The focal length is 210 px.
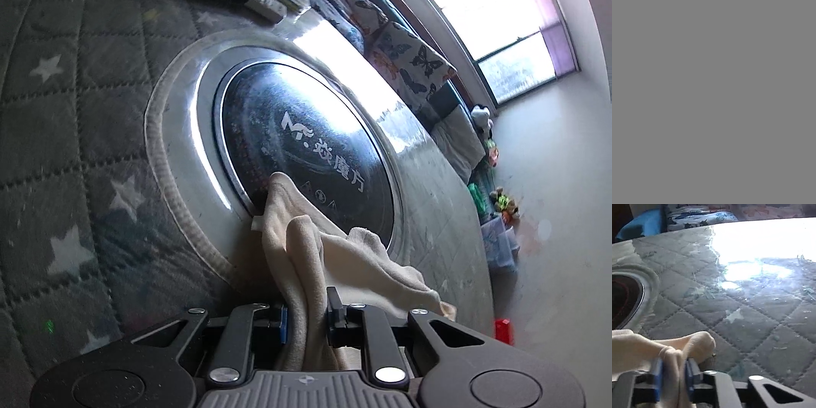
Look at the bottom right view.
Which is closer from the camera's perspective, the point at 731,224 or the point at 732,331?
the point at 732,331

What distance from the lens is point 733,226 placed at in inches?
20.59

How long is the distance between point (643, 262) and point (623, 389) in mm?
368

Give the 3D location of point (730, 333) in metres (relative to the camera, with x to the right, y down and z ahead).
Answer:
(0.017, 0.028, 0.215)

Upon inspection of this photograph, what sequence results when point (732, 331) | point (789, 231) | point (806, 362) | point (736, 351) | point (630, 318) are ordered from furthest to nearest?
point (789, 231) → point (630, 318) → point (732, 331) → point (736, 351) → point (806, 362)

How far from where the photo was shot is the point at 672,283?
31.7 cm

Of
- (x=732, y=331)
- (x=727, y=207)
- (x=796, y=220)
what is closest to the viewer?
(x=732, y=331)

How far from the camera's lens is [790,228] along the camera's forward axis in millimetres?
467

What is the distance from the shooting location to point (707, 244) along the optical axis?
0.431 metres

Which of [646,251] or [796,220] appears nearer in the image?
[646,251]

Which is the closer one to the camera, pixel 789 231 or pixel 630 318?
pixel 630 318

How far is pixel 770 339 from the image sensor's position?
201 mm

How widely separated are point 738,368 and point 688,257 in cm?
26.9

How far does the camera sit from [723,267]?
1.102 ft

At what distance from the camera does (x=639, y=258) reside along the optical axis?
42.6 centimetres

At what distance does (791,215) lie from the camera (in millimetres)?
1708

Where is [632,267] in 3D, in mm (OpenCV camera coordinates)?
(-162, -79, 396)

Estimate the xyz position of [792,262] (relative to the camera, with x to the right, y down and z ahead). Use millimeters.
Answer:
(133, -72, 328)

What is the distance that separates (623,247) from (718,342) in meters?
0.449

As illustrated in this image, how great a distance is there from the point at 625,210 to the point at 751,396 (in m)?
2.368

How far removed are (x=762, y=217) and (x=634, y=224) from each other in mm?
1062

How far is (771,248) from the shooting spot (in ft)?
1.247
